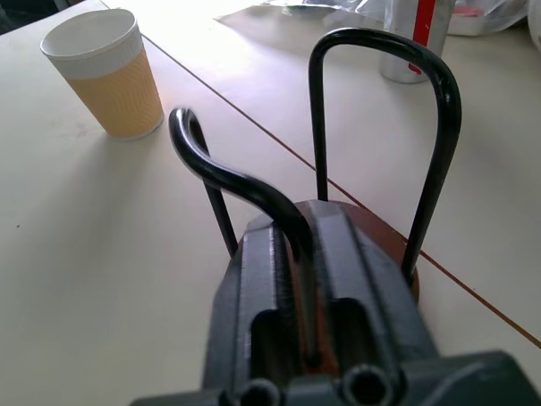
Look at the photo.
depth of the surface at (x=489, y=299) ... 185 millimetres
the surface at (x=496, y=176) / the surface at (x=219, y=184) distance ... 230 millimetres
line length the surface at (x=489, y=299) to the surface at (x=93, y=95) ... 308 millimetres
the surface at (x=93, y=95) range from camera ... 280 millimetres
